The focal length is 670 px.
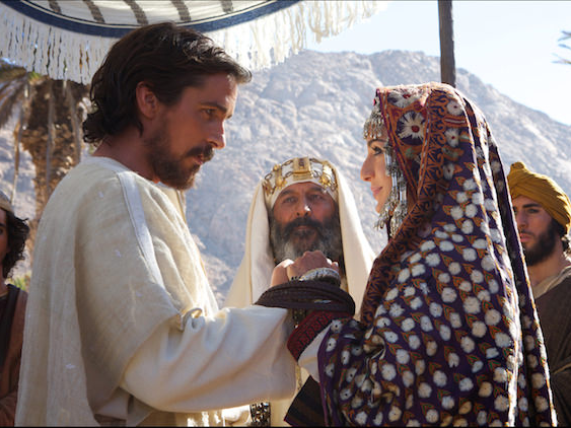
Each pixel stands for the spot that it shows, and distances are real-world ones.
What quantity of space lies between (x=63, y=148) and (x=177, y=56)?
10.2 meters

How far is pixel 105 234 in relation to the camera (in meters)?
2.25

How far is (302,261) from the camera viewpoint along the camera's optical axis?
266 cm

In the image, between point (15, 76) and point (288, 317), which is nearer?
point (288, 317)

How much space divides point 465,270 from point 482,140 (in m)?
0.54

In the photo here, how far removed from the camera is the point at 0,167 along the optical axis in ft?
190

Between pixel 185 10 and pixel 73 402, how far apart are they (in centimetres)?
284

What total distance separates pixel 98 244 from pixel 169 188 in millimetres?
663

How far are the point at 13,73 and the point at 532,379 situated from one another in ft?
38.6

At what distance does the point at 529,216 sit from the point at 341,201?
1.34 meters

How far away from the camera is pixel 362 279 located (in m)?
4.47

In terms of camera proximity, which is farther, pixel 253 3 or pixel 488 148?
pixel 253 3

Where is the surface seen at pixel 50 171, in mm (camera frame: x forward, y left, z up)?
(11836, 4115, 736)

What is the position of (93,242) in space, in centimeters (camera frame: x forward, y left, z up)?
(226, 64, -10)

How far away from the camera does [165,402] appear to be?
2.13 m

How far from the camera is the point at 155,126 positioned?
105 inches

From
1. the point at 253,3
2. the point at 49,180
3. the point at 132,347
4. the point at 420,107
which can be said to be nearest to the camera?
the point at 132,347

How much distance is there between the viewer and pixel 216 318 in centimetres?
231

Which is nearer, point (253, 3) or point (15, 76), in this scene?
point (253, 3)

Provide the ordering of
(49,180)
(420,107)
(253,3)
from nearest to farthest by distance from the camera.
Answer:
(420,107)
(253,3)
(49,180)

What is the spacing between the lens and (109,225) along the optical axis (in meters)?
2.26

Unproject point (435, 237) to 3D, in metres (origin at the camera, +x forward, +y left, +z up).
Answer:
(2.28, -0.51, -0.08)

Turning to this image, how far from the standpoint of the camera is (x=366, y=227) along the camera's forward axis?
63.2m
